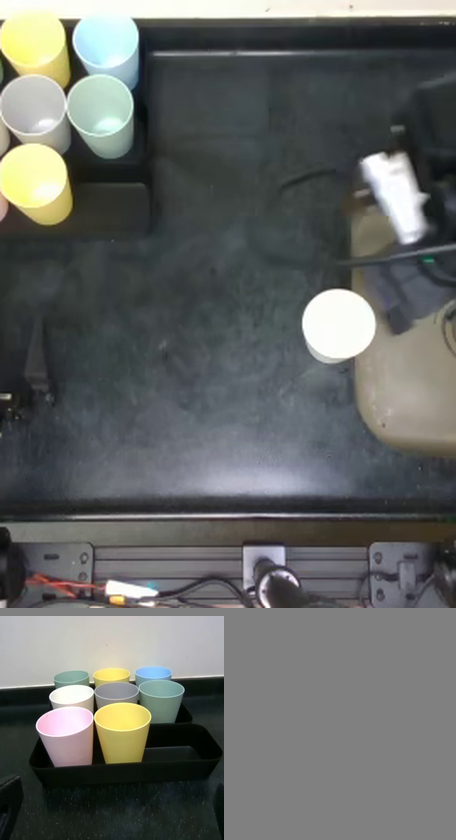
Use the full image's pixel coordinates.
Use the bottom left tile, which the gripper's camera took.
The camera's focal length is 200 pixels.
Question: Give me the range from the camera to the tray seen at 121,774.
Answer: I'd estimate 0.282 metres.

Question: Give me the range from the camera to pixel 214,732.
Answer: I'd estimate 0.393 metres.

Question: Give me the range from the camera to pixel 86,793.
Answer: I'd estimate 0.284 metres.

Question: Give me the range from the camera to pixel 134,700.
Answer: I'd estimate 0.349 metres.

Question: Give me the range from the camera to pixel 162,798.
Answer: I'd estimate 0.272 metres.

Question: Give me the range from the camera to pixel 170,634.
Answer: I'd estimate 0.473 metres.

